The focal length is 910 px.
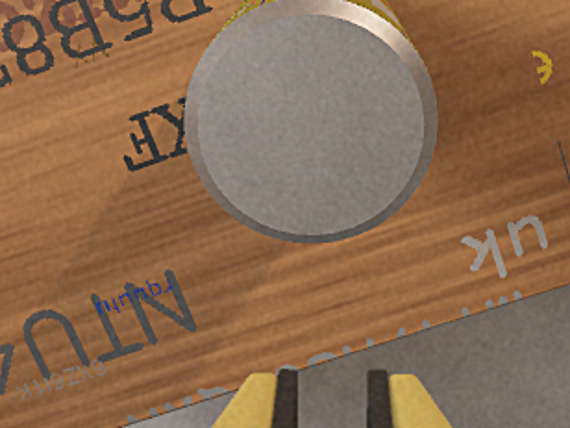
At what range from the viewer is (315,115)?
0.23m

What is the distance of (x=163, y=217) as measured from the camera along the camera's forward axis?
14.68 inches

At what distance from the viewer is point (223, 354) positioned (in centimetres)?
39.3

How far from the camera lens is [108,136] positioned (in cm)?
36.3

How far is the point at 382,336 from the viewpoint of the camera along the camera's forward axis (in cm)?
38.7

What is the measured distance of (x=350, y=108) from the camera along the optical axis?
23.1cm

